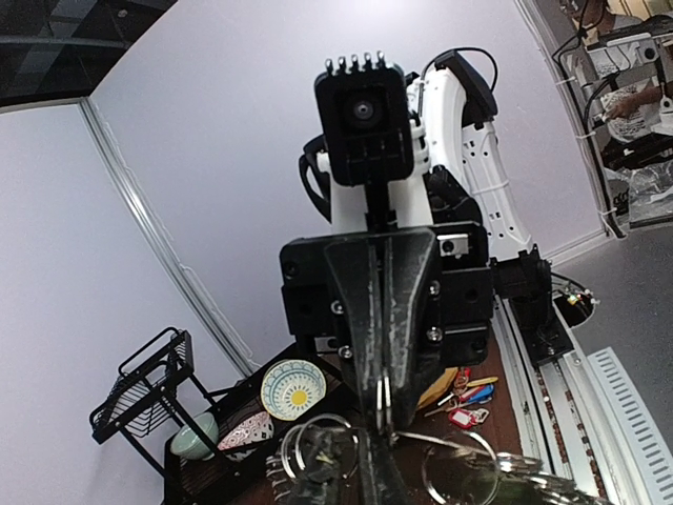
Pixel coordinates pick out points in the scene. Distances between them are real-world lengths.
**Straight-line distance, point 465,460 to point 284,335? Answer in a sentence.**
It's about 63.5 cm.

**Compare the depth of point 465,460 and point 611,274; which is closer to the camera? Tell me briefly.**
Closer: point 465,460

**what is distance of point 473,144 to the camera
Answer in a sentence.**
Point 473,144 sits about 44.0 cm away.

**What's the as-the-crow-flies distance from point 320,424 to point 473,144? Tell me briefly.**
Approximately 48.9 cm.

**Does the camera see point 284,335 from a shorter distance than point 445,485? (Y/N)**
N

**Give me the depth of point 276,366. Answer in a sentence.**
I'd say 64.5 cm.

